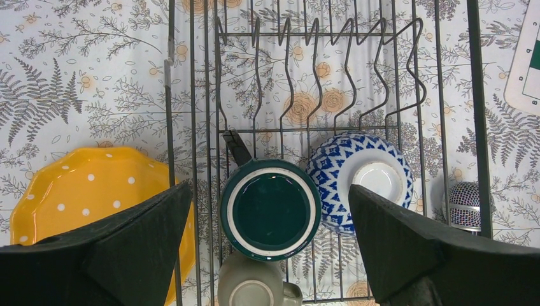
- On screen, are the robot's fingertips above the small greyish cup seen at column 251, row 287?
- yes
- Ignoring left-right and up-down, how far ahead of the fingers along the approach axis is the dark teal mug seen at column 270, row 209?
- 2.4 cm
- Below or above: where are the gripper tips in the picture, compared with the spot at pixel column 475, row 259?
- above
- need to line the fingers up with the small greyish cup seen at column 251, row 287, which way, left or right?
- left
